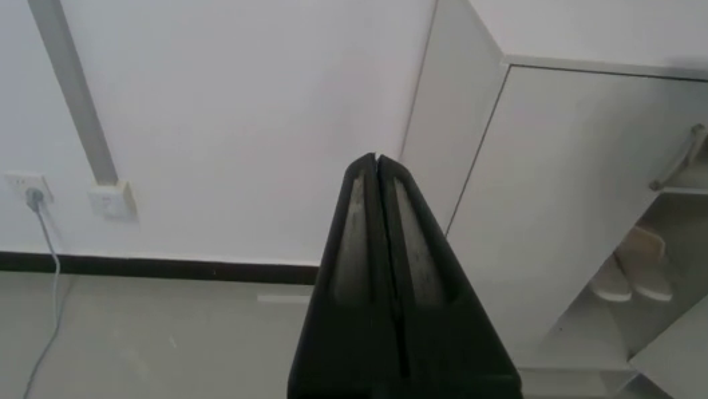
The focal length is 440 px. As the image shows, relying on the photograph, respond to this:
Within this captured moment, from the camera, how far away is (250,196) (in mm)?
922

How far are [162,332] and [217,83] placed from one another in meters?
0.608

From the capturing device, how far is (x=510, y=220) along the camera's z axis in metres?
0.587

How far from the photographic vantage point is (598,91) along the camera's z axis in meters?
0.454

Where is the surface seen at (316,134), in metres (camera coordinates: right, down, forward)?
(-0.076, -0.126, 0.826)

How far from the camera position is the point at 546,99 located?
45.6 cm

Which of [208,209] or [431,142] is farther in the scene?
[208,209]

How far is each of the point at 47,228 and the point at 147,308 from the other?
290 mm

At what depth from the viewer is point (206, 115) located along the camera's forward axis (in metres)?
0.781

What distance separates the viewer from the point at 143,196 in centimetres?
90.1

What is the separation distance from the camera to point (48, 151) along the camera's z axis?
80.8 centimetres

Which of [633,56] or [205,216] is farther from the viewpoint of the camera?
[205,216]

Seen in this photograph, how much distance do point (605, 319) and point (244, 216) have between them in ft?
2.853

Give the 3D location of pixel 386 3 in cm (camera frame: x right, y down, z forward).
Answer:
(4.8, -31.0, 67.2)

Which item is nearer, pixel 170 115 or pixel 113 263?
pixel 170 115

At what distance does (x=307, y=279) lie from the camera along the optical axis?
107.3 cm

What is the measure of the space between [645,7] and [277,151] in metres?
0.628

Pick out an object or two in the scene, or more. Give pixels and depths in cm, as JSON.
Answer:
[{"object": "cabinet", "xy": [584, 23], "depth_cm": 49.8}, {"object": "floor", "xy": [155, 343], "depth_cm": 97.4}, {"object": "handle", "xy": [683, 155], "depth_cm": 51.6}]
